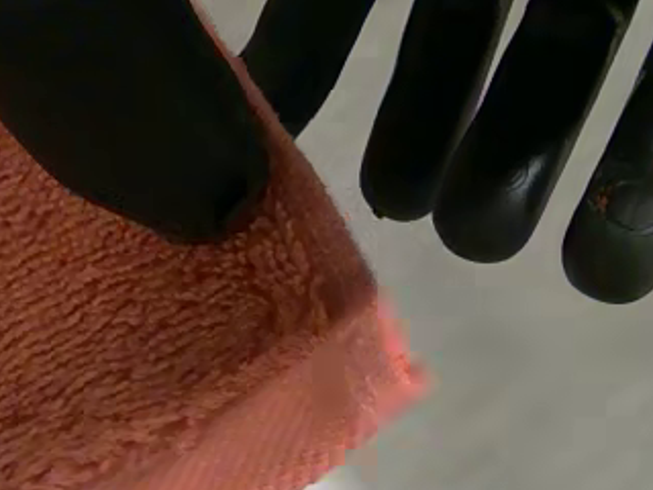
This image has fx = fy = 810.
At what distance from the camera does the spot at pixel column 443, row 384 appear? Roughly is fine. 23 in, roughly.
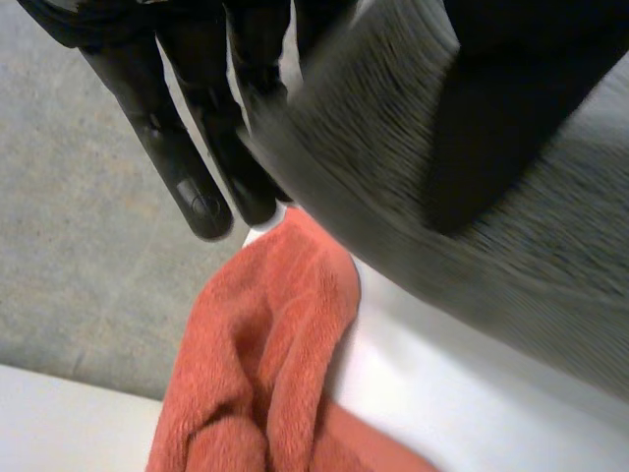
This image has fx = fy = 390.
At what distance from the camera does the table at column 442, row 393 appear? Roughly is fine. 6 in, roughly.
